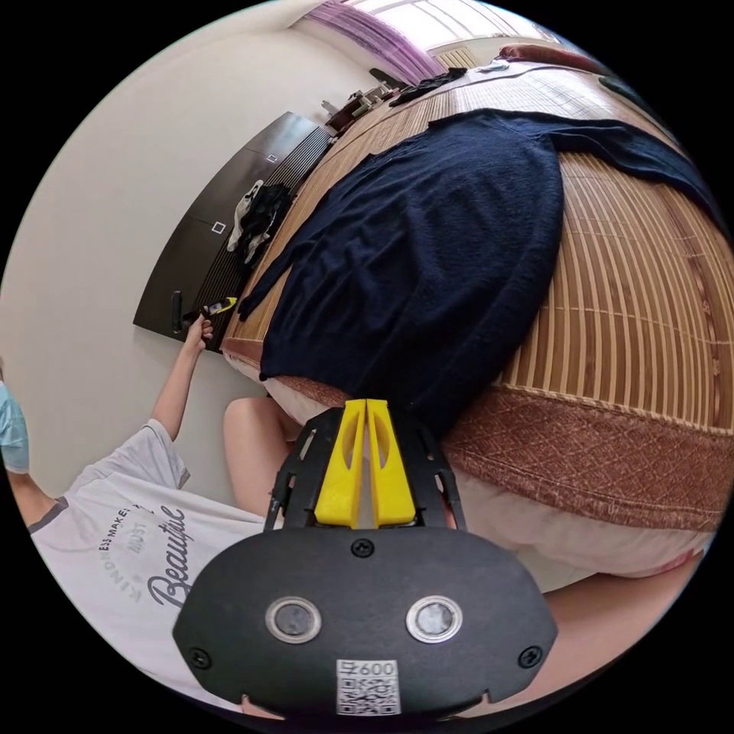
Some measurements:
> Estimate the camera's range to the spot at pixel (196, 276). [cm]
~107.2 cm
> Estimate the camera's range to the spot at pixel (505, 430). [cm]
~13.0 cm
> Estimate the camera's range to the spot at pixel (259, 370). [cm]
~48.4 cm
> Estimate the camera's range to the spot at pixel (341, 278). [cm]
~31.3 cm
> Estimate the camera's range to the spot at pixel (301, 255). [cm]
~50.0 cm
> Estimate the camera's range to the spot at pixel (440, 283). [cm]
~19.4 cm
